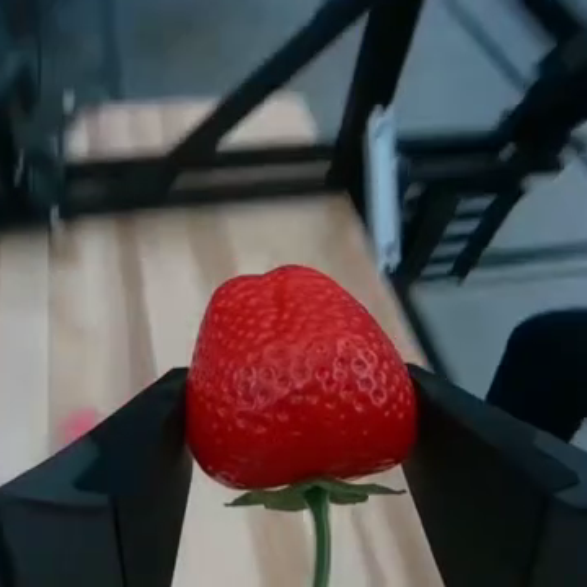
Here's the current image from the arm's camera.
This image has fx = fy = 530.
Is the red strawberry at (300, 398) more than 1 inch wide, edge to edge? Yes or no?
Yes.
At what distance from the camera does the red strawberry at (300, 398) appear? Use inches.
3.3
